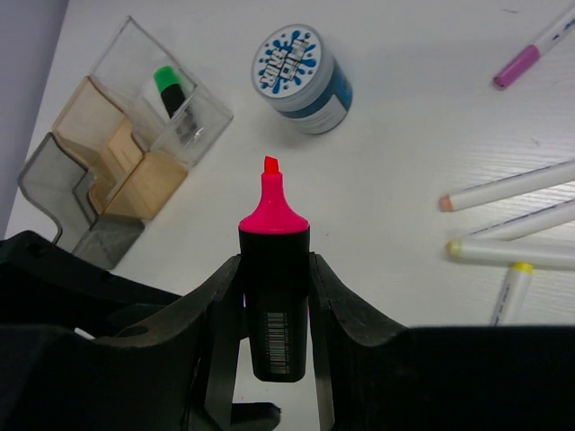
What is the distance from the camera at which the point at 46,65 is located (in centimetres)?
58.0

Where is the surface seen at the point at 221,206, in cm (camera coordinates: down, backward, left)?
(-1.2, -36.4, 6.9)

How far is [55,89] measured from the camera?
55.0 centimetres

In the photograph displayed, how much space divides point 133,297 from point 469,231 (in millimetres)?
226

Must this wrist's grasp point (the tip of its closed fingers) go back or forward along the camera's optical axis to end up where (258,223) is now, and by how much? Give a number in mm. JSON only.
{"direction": "back", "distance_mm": 18}

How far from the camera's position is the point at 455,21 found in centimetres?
28.9

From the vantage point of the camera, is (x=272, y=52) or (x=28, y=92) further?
(x=28, y=92)

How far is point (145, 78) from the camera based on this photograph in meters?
0.442

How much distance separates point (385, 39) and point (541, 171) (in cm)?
17.1

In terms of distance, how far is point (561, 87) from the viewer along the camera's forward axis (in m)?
0.247

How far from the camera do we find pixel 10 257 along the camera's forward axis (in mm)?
142

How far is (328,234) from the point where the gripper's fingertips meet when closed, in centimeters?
16.2

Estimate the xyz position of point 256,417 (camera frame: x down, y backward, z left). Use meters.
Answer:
(0.080, -0.142, 0.013)

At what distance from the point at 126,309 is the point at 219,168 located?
22.9 cm

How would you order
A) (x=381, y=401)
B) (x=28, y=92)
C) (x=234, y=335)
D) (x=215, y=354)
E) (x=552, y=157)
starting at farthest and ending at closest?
(x=28, y=92)
(x=552, y=157)
(x=234, y=335)
(x=215, y=354)
(x=381, y=401)

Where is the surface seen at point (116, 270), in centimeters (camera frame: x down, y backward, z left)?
(6.2, -41.7, 20.4)

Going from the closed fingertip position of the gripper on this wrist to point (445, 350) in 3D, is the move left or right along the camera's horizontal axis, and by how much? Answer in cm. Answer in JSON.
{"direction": "right", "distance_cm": 2.0}

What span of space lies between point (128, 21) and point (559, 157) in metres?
0.428

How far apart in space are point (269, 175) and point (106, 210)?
0.275 metres

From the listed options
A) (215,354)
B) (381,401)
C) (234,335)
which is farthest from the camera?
(234,335)

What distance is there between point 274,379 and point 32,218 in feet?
1.704

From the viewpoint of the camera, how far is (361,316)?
0.083m

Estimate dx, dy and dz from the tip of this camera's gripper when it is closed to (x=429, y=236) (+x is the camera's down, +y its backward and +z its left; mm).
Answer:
(-5, -120, -111)

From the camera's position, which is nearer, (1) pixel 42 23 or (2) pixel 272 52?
(2) pixel 272 52

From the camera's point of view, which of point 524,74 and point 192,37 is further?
point 192,37

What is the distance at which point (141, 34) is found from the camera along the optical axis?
402 mm

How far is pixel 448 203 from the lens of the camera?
0.258 meters
